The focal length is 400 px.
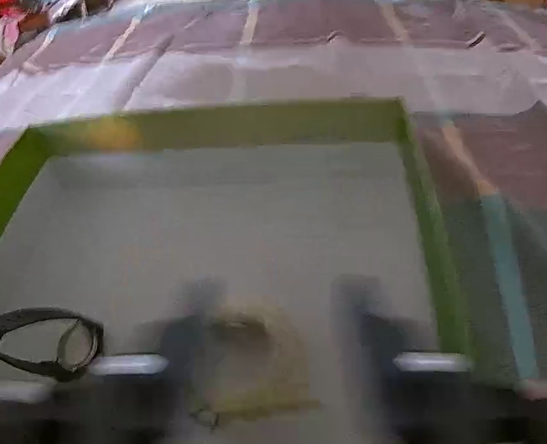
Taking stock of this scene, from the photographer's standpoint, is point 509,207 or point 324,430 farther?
point 509,207

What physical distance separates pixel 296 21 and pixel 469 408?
1.786ft

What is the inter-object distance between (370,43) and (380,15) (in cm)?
10.4

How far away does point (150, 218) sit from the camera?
28.4 centimetres

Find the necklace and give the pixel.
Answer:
(263, 350)

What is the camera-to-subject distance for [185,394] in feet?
0.246

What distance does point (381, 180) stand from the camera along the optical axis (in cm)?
26.2

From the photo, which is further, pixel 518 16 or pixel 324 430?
pixel 518 16

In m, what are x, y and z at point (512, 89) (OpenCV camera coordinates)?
(0.247, -0.132, 0.344)

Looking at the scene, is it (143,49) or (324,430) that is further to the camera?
(143,49)

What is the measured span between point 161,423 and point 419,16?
591 millimetres

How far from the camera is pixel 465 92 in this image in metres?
0.357

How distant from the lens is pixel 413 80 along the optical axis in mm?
380

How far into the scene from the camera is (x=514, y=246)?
0.765 feet

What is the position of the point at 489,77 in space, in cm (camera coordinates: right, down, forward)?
(23.6, -15.4, 37.1)

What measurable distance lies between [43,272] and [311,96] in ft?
0.935

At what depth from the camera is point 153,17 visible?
595 mm

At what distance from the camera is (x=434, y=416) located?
65 mm
